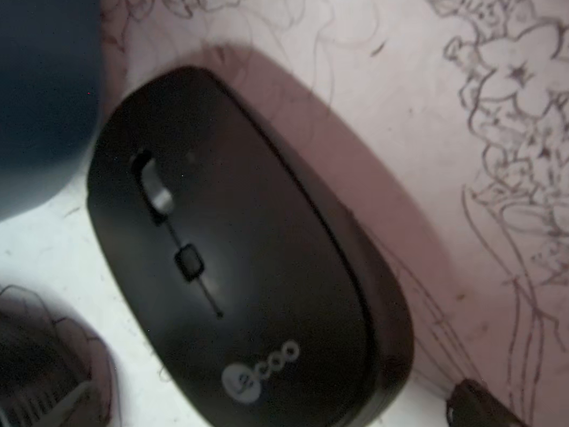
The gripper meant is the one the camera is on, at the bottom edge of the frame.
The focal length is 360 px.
Prompt: Find: distance between gripper tips and the black mouse at (258, 283). I need it in centimetres.
Response: 4.1 cm

